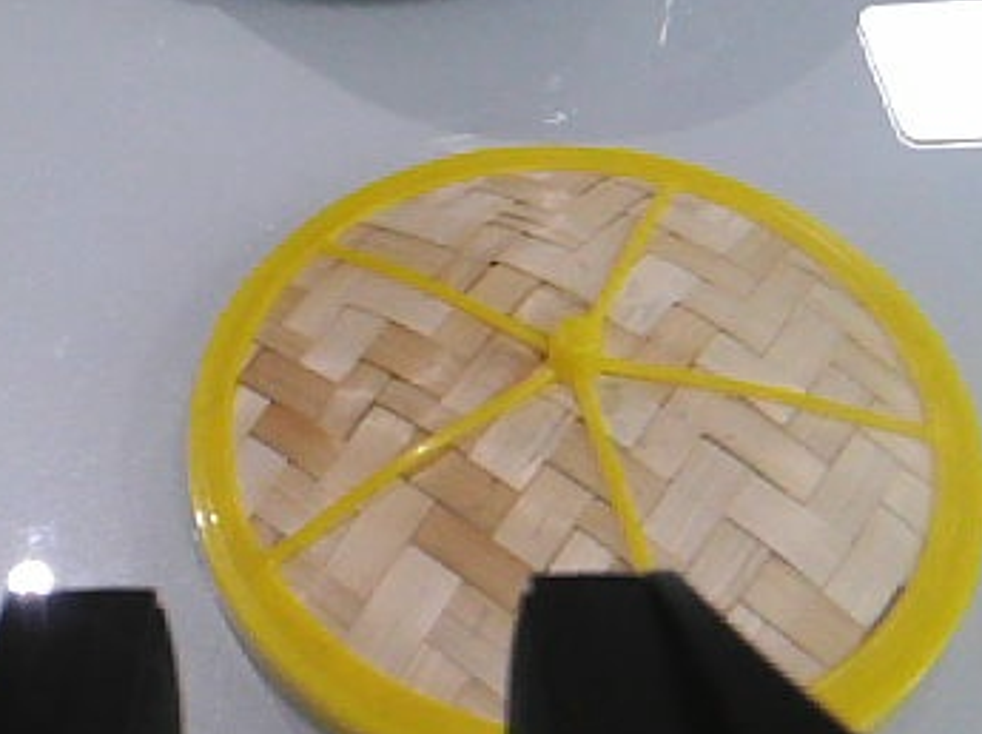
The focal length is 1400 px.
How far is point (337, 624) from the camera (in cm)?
35.8
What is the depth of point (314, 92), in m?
0.524
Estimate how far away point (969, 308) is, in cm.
44.1
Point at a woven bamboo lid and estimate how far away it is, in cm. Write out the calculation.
Location: (513, 365)
Endpoints: (202, 542), (958, 376)
Size in the image = √((958 - 202)² + (542 - 376)²) = 774 px
Physical size ≈ 21.9 cm
Depth = focal length · physical size / size in the image = 1400 · 21.9 / 774 = 39.6 cm
